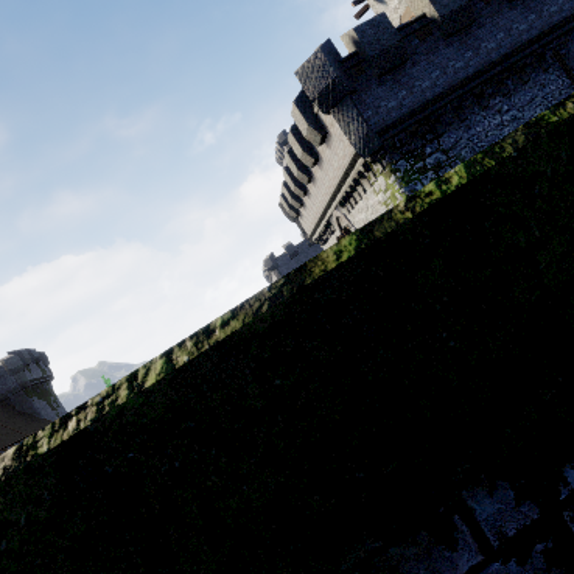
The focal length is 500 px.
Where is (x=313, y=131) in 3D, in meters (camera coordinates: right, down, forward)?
(1.18, -6.35, 19.91)

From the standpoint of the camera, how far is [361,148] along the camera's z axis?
17269mm

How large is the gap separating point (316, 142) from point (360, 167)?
2.84 meters

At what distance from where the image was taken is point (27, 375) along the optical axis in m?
56.6

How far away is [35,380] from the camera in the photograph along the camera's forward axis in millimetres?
57723

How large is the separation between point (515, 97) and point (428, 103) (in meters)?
3.67

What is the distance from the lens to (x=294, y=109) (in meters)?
20.1

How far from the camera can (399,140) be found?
17467 millimetres

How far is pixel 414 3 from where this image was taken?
17.7 meters

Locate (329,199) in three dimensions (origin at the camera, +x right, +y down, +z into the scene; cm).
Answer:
(231, -458, 2549)

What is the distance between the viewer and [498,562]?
3.88 ft

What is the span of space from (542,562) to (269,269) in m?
66.4

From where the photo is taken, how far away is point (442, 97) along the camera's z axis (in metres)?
17.2

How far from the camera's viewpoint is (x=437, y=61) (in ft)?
56.5

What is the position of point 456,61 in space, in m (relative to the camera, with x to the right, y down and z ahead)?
(6.20, -8.21, 17.24)

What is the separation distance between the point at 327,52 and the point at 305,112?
3.29 metres

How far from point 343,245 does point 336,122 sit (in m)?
17.2
